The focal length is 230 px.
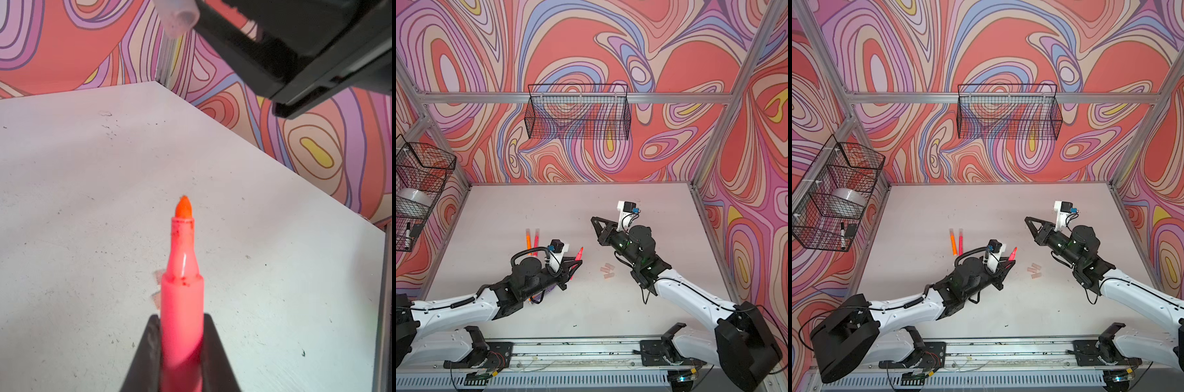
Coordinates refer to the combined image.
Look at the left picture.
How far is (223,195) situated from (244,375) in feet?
0.84

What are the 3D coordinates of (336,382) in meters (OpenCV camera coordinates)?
(0.148, 0.187, 0.262)

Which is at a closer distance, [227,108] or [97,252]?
[97,252]

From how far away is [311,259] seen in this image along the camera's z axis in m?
0.38

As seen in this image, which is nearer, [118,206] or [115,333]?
[115,333]

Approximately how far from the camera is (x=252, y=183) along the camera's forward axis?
1.600 ft

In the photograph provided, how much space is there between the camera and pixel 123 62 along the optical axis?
2.110 ft

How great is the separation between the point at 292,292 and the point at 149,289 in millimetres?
194

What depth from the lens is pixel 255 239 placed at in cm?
37.6

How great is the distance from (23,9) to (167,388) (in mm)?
602

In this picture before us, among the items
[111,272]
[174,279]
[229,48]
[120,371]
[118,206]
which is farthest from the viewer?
[118,206]

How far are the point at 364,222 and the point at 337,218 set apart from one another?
0.07 m

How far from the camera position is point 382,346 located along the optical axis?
1.024ft

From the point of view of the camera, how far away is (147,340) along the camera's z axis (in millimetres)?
69

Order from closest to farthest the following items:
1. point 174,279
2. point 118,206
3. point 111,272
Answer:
point 174,279 < point 111,272 < point 118,206

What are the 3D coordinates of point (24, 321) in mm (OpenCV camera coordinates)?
(-160, 110, 204)

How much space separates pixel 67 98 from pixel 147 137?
8.12 inches

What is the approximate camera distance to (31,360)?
18.7 centimetres

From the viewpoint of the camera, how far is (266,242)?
0.38 meters

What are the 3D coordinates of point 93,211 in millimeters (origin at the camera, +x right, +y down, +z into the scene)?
(-145, 20, 316)

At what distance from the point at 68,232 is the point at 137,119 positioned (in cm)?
32.8

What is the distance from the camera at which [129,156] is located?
42.7 centimetres

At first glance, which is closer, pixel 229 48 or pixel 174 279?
pixel 174 279
